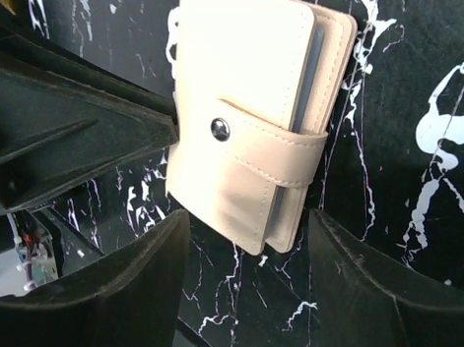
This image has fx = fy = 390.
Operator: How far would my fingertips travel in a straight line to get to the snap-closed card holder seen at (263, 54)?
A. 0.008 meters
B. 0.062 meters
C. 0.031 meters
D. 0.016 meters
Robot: B.
